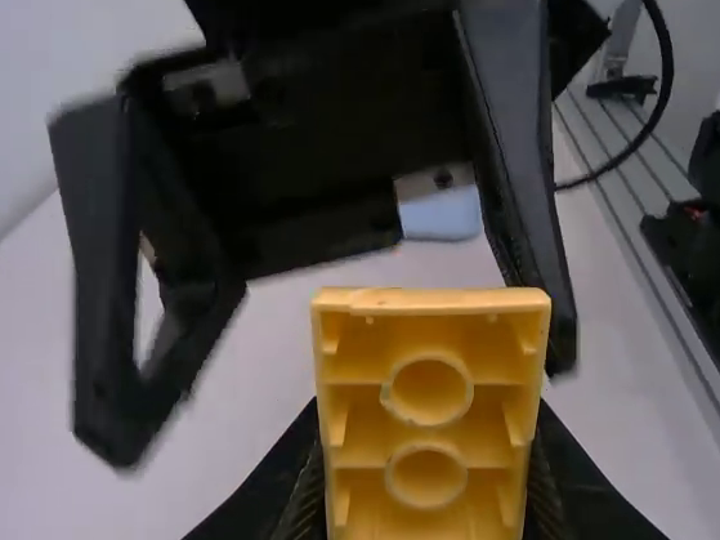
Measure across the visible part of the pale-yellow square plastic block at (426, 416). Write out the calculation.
Actual span ≈ 3.1 cm
Edge pixels: (320, 416), (536, 416)
Span in pixels = 536 - 320 = 216 px
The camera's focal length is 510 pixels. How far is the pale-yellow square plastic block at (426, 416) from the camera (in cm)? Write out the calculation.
Depth = focal length * actual span / span in pixels = 510 * 3.1 / 216 = 7.3 cm
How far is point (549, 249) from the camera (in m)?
0.08
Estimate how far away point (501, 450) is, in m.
0.07
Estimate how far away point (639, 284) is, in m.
0.50
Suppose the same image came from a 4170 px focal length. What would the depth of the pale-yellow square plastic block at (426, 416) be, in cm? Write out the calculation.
Depth = focal length * actual span / span in pixels = 4170 * 3.1 / 216 = 59.8 cm
